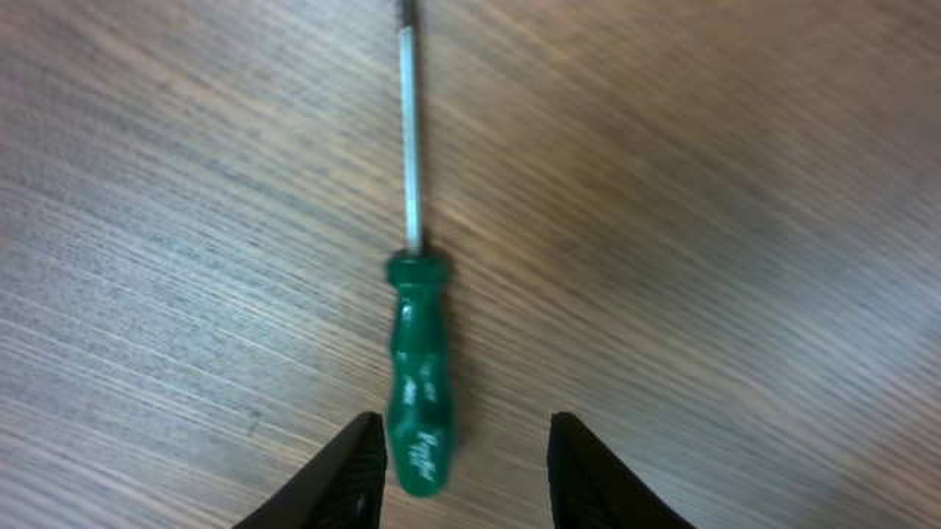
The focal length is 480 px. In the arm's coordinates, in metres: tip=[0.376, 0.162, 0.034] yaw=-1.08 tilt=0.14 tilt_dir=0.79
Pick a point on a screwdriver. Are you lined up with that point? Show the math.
Screwdriver: at (419, 425)
Spot straight below the gripper: (476, 331)
Error right in the picture ≈ -0.014 m
Error up in the picture ≈ -0.020 m
Picture right, in the arm's axes = (cos(yaw), sin(yaw)) = (cos(-1.08), sin(-1.08)) = (0.471, -0.882)
Picture up, in the arm's axes = (-sin(yaw), cos(yaw)) = (0.882, 0.471)
Move = error right × picture right + error up × picture up = -0.014 × (0.471, -0.882) + (-0.020) × (0.882, 0.471) = (-0.024, 0.003) m
Target = tip + move = (0.376, 0.162) + (-0.024, 0.003) = (0.352, 0.165) m
Length of the move = √((-0.024)² + 0.003²) = 0.024 m
Lined up (within 0.02 m)? 0.024 ≥ 0.02, so no
